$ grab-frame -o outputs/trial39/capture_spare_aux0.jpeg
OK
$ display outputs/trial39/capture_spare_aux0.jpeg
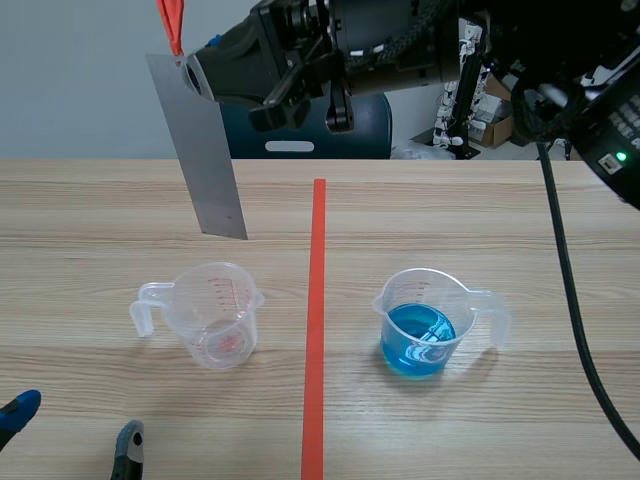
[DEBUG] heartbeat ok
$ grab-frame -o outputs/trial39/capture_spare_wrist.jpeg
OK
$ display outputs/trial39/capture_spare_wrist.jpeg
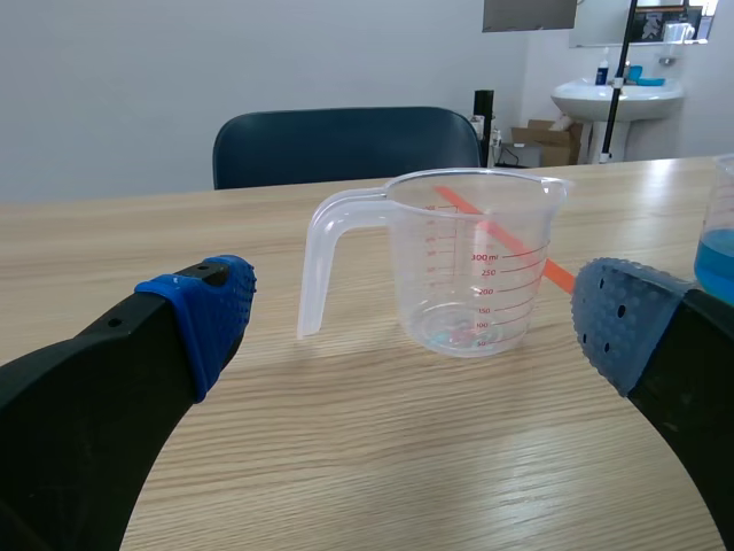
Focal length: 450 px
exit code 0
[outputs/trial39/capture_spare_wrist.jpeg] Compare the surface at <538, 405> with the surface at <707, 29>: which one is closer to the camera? The surface at <538, 405> is nearer.
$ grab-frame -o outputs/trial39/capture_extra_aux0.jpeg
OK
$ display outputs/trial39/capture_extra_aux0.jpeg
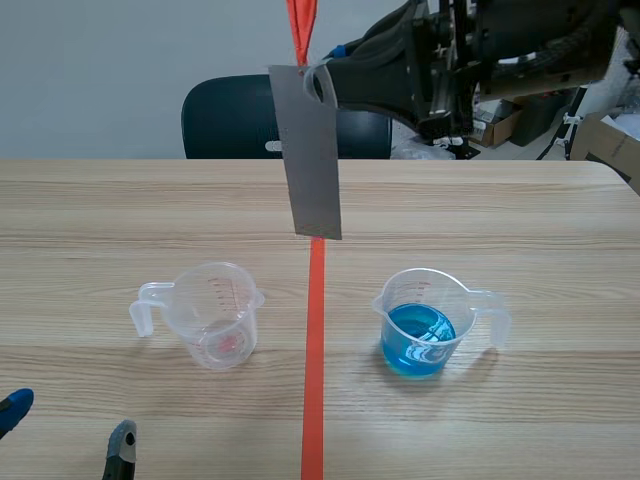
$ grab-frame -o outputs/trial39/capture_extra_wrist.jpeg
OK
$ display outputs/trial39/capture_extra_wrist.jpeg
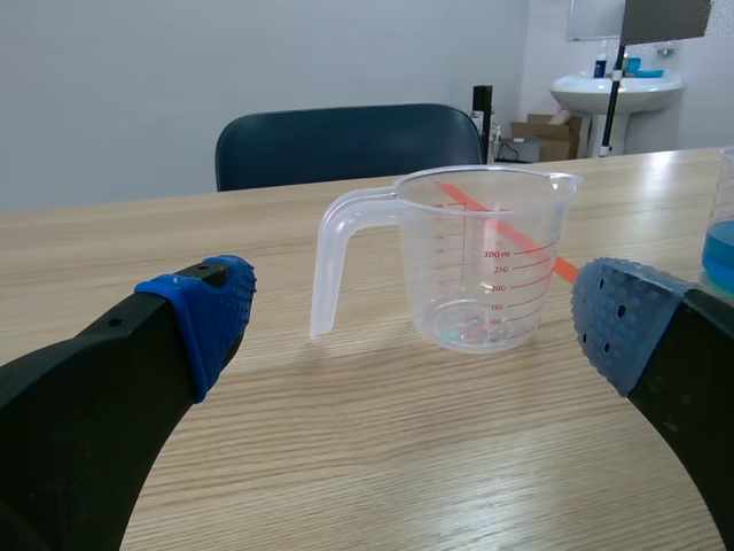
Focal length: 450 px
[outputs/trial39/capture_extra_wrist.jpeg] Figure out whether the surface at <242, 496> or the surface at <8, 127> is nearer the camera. the surface at <242, 496>
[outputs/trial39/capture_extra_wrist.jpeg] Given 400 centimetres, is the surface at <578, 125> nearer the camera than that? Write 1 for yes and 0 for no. 1
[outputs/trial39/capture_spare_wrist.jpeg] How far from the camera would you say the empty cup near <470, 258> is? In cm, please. About 21 centimetres.
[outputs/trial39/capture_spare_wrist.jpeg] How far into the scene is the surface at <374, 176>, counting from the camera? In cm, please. Roughly 75 centimetres.
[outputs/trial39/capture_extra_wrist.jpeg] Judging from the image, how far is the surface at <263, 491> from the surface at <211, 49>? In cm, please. About 165 centimetres, straight-line.
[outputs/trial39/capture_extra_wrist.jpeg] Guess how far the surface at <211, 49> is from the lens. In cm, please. About 149 centimetres.
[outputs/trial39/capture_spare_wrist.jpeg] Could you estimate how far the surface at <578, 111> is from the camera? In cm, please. Close to 210 centimetres.
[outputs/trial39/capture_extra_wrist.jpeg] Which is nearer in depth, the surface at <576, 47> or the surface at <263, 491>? Closer: the surface at <263, 491>
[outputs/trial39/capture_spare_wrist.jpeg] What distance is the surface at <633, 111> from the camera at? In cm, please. The depth is 214 centimetres.
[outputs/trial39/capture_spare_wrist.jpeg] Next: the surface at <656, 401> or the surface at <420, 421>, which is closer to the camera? Closer: the surface at <656, 401>
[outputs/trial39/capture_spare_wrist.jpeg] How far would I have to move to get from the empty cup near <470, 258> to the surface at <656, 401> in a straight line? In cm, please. Close to 13 centimetres.
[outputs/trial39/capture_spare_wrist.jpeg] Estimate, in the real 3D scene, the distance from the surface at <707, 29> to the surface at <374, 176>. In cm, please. roughly 242 centimetres
